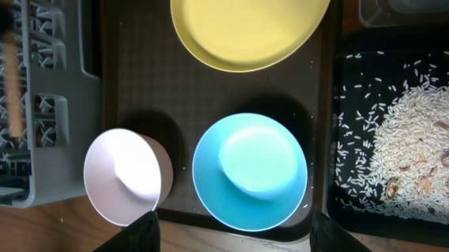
Input: I need the width of the light blue bowl. [cm]
Output: 12.1
Input: What's the distance from my viewpoint to the black tray at (x=406, y=43)? [cm]
Output: 24.7
